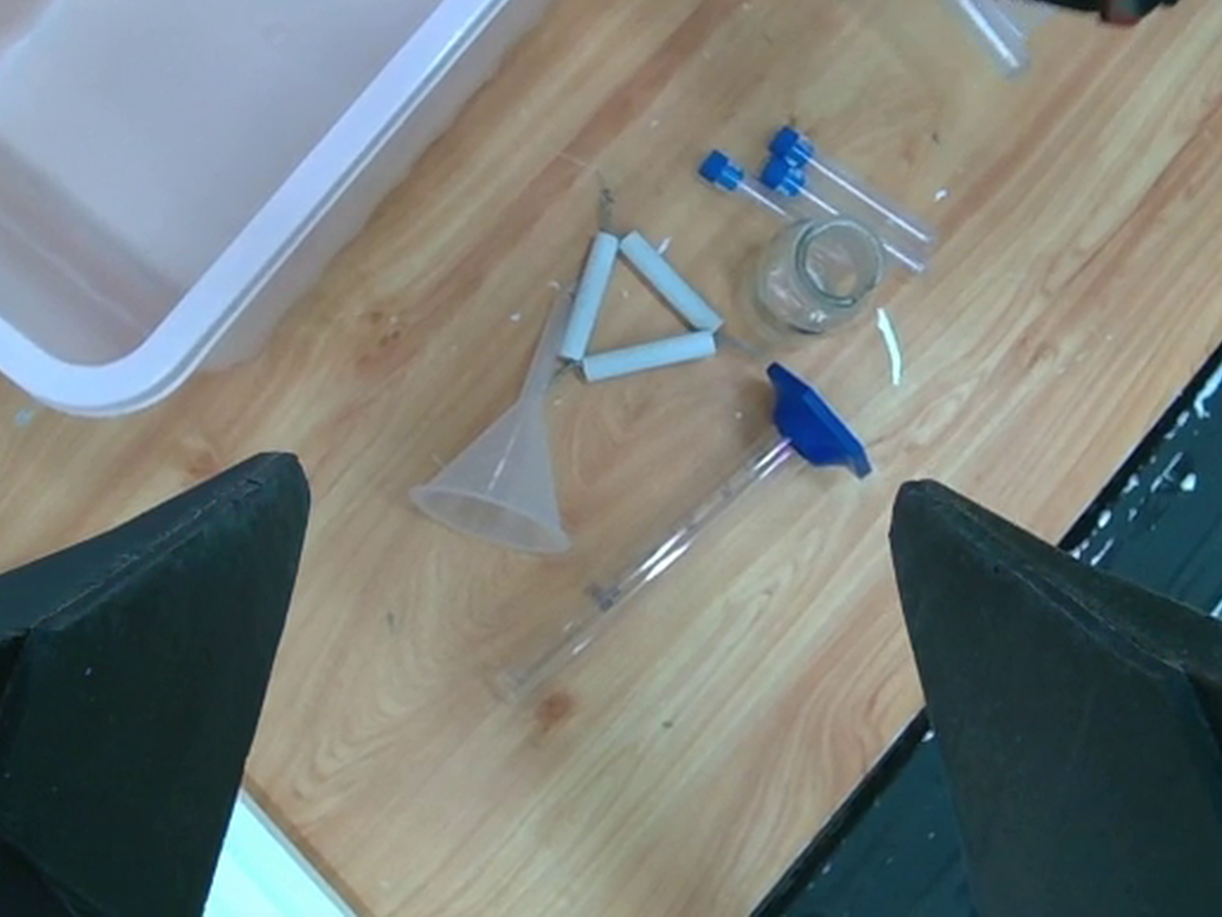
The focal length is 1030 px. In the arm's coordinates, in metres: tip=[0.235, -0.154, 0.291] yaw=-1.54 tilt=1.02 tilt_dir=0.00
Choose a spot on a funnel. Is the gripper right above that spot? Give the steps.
Funnel: at (493, 496)
Spot straight below the gripper: (567, 504)
Error right in the picture ≈ -0.028 m
Error up in the picture ≈ 0.003 m
Picture right, in the arm's axes = (cos(yaw), sin(yaw)) = (cos(-1.54), sin(-1.54)) = (0.031, -1.000)
Picture up, in the arm's axes = (-sin(yaw), cos(yaw)) = (1.000, 0.031)
Move = error right × picture right + error up × picture up = -0.028 × (0.031, -1.000) + 0.003 × (1.000, 0.031) = (0.002, 0.028) m
Goal = tip + move = (0.235, -0.154) + (0.002, 0.028) = (0.237, -0.126) m
Distance to move = √(0.002² + 0.028²) = 0.028 m
Lined up (within 0.02 m)? 0.028 ≥ 0.02, so no
